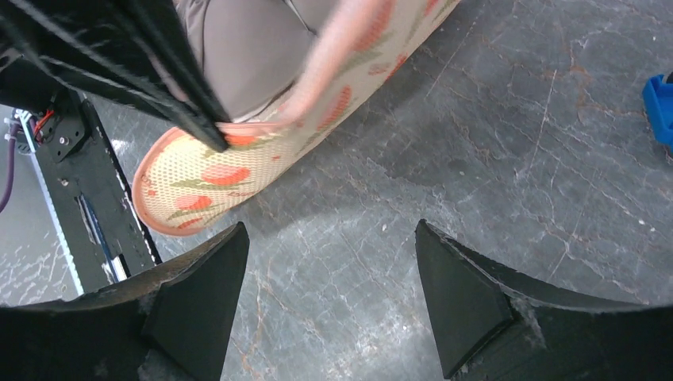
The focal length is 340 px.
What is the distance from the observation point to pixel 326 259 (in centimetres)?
29.9

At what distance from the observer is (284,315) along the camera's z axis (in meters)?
0.310

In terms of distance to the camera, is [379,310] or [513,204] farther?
[379,310]

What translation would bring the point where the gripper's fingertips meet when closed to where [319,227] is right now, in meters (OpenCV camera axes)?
(-0.012, 0.015, 0.155)

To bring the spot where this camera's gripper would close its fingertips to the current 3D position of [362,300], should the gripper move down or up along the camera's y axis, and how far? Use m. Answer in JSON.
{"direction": "down", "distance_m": 0.073}

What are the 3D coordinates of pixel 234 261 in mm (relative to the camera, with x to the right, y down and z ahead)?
(-38, 26, 129)

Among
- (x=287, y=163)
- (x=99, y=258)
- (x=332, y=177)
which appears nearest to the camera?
(x=287, y=163)

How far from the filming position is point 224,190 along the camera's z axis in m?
0.218

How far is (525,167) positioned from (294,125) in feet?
0.592

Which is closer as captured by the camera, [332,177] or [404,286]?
[404,286]

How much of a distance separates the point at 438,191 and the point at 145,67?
0.213 m

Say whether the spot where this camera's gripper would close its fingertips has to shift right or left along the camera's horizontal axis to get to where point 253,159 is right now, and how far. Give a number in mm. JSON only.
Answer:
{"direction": "left", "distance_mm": 43}

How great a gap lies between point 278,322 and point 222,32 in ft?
0.863

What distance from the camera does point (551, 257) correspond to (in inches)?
9.34

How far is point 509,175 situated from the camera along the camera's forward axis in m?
0.251

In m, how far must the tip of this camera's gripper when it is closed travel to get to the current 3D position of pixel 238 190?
0.094

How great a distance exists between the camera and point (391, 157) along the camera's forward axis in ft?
0.936

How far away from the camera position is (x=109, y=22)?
11.1cm

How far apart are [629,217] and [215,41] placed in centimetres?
34.2

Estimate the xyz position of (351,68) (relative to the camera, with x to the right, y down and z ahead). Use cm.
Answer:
(0.7, -5.3, 14.9)

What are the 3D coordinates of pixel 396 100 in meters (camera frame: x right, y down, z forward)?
(0.052, -0.077, 0.288)

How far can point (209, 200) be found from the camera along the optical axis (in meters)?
0.225

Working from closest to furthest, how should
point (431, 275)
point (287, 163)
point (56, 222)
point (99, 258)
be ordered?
point (431, 275) < point (287, 163) < point (99, 258) < point (56, 222)

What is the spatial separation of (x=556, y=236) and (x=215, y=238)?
22.8 cm

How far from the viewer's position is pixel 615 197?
22.7cm

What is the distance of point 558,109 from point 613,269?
0.374 ft

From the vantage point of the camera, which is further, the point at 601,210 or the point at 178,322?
the point at 601,210
